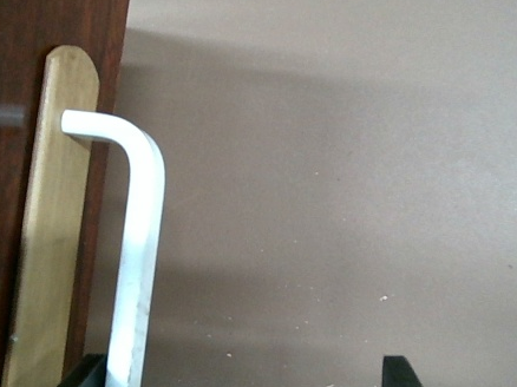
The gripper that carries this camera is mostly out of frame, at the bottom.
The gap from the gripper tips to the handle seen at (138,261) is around 0.060 m.
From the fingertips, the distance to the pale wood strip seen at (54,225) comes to 0.085 m.
